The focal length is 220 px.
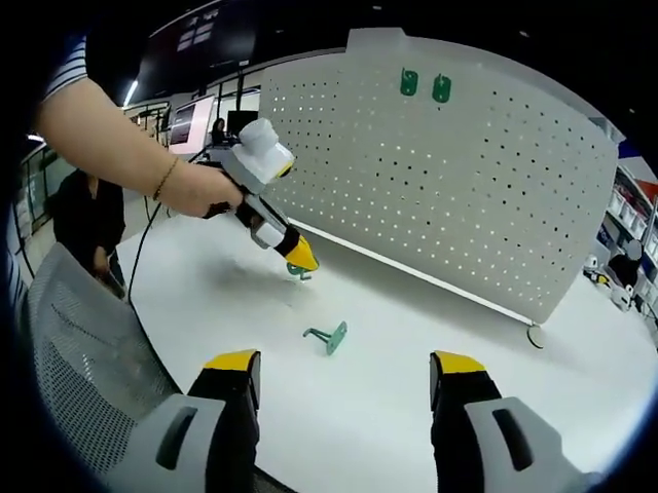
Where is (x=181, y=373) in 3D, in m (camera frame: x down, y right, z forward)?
(0.134, -0.177, 0.163)

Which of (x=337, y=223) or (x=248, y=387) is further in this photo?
(x=337, y=223)

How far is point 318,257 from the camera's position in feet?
1.275

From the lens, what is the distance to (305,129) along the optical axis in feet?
1.211

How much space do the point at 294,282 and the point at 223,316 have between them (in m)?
0.120

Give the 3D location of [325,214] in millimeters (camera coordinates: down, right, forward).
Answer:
(-77, -32, 429)

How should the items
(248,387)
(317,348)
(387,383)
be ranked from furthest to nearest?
(317,348) → (387,383) → (248,387)

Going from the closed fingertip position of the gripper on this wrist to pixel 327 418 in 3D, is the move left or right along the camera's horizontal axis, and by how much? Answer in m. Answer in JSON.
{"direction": "left", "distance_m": 0.025}

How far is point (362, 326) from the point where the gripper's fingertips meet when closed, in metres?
0.147

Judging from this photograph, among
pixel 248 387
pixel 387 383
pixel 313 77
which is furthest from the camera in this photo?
pixel 313 77

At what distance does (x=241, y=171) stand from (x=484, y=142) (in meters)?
0.317

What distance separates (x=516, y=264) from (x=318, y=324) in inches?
12.43

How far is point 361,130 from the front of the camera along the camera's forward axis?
0.317 m

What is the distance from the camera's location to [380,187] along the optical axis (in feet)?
1.128

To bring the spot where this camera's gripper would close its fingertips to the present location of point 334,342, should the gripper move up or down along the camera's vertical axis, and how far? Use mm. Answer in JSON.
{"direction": "down", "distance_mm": 44}

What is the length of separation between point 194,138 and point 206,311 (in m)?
0.669

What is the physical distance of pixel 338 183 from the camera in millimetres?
383

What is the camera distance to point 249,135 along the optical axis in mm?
201

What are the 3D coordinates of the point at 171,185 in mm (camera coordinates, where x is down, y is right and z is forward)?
(-77, -196, 184)

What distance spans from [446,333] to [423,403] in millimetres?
117

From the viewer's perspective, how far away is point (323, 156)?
1.233 feet

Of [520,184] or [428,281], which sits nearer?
[520,184]

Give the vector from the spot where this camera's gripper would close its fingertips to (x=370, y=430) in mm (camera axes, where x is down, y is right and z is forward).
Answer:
(113, 16, 25)

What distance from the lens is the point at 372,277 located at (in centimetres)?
35.8

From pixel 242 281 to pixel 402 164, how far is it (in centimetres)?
30.6

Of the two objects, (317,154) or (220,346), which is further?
(317,154)

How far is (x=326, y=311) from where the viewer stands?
283 millimetres
